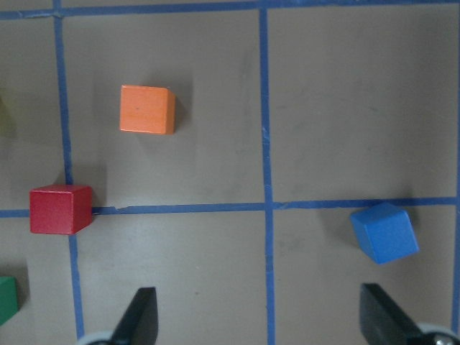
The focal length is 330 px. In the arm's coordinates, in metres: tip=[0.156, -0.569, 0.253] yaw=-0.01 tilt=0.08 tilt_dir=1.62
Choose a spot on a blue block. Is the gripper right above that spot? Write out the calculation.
Blue block: at (384, 230)
Going straight down, the gripper lands at: (243, 212)
Error right in the image ≈ 0.152 m
Error up in the image ≈ -0.015 m
Image right, in the arm's axes = (cos(yaw), sin(yaw)) = (cos(-0.01), sin(-0.01)) = (1.000, -0.010)
Image up, in the arm's axes = (-sin(yaw), cos(yaw)) = (0.010, 1.000)
Move = error right × image right + error up × image up = 0.152 × (1.000, -0.010) + (-0.015) × (0.010, 1.000) = (0.152, -0.017) m
Target = tip + move = (0.156, -0.569) + (0.152, -0.017) = (0.308, -0.586) m
Distance to move = √(0.152² + (-0.017)²) = 0.153 m
Lined up (within 0.02 m)? 0.153 ≥ 0.02, so no
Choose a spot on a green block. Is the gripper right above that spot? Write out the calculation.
Green block: at (8, 297)
Going straight down, the gripper lands at: (243, 212)
Error right in the image ≈ -0.291 m
Error up in the image ≈ -0.100 m
Image right, in the arm's axes = (cos(yaw), sin(yaw)) = (cos(-0.01), sin(-0.01)) = (1.000, -0.010)
Image up, in the arm's axes = (-sin(yaw), cos(yaw)) = (0.010, 1.000)
Move = error right × image right + error up × image up = -0.291 × (1.000, -0.010) + (-0.100) × (0.010, 1.000) = (-0.292, -0.097) m
Target = tip + move = (0.156, -0.569) + (-0.292, -0.097) = (-0.136, -0.666) m
Distance to move = √((-0.292)² + (-0.097)²) = 0.308 m
Lined up (within 0.02 m)? 0.308 ≥ 0.02, so no
